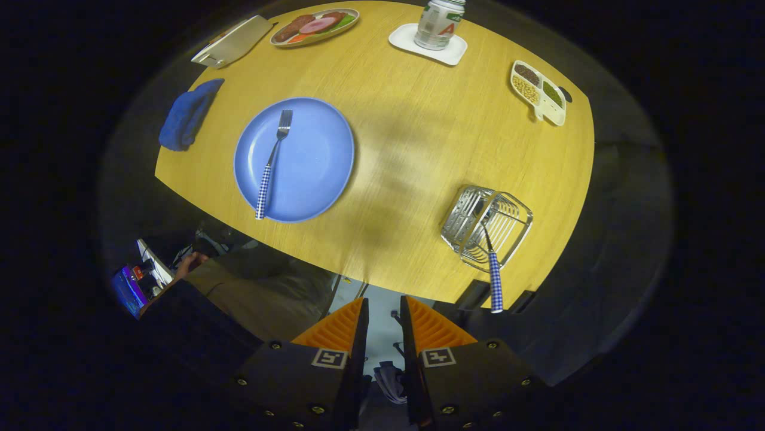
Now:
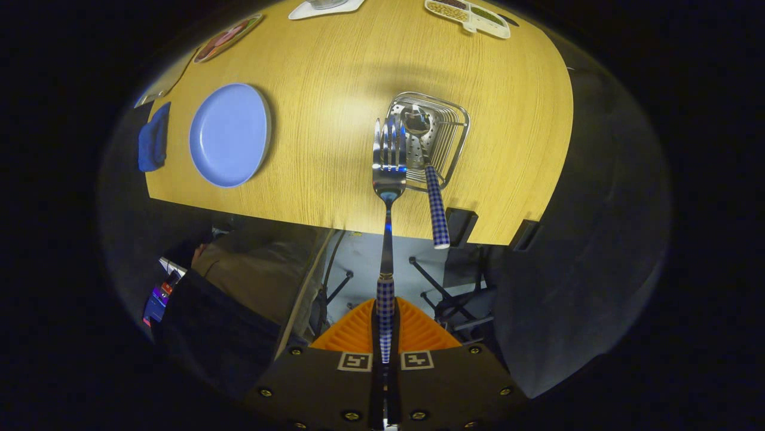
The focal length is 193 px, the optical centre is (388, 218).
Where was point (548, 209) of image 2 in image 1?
[545, 282]
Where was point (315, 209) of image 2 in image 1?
[357, 263]
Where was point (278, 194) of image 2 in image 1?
[323, 239]
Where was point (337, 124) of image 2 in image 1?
[411, 190]
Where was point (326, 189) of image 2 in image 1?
[377, 247]
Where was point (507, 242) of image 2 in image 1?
[507, 307]
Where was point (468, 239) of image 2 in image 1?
[482, 305]
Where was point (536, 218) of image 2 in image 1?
[534, 288]
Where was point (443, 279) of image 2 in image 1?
hidden
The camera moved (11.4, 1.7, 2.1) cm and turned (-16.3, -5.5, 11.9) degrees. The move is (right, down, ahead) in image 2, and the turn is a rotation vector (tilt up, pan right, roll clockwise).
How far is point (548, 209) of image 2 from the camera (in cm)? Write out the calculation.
Match in image 1: (545, 282)
Lens distortion: too large to triangulate
Depth: about 30.3 cm
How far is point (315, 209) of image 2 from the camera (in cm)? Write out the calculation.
Match in image 1: (357, 263)
Lens distortion: too large to triangulate
Depth: about 31.7 cm
